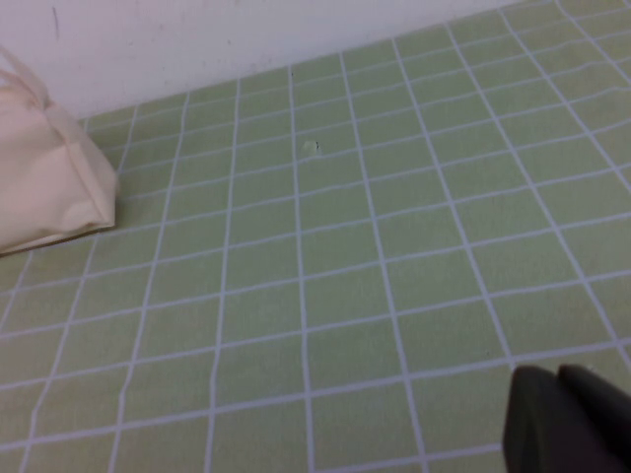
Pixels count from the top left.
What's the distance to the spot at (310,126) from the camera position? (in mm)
469
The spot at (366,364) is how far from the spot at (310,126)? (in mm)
232
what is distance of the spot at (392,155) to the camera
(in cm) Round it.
42
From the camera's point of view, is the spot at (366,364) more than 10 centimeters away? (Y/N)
Y.
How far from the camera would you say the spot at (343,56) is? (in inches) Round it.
21
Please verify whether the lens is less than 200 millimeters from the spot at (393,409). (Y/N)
N.
